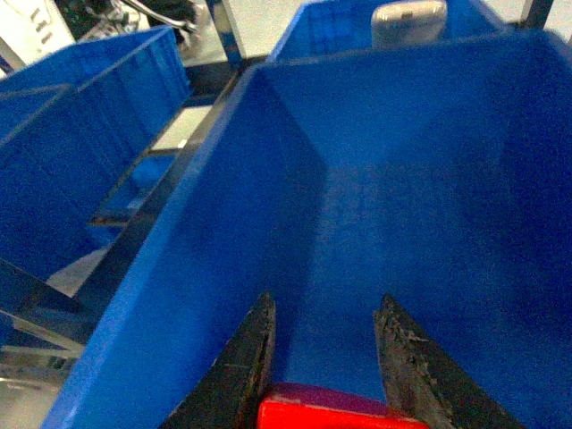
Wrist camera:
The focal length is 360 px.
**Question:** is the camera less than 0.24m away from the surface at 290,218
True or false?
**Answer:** False

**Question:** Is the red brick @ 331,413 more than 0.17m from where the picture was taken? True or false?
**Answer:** False

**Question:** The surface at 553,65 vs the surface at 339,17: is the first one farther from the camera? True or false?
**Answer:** False

